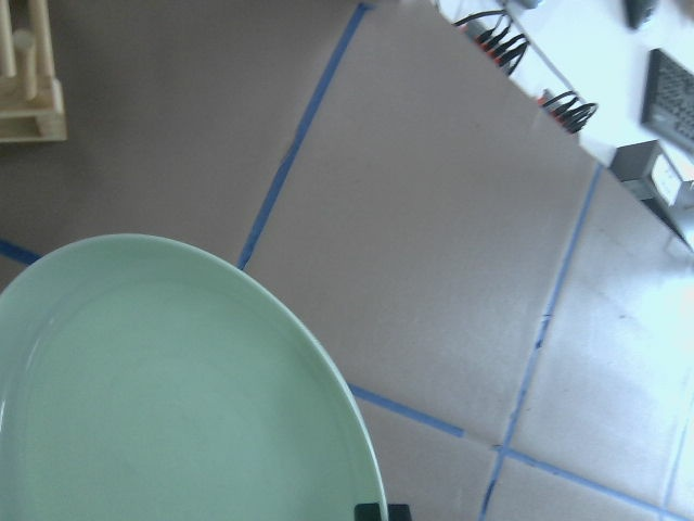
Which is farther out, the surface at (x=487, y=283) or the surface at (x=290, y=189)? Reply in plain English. The surface at (x=487, y=283) is further.
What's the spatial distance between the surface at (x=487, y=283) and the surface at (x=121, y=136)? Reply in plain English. Somewhere around 440 mm.
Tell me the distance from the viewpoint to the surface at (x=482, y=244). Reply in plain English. Approximately 628 mm.
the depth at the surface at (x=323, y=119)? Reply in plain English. It's about 527 mm away.
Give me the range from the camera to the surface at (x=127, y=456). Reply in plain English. 201 mm or so.
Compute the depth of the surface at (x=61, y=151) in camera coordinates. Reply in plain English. The depth is 423 mm.
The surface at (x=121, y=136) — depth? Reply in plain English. Approximately 444 mm.
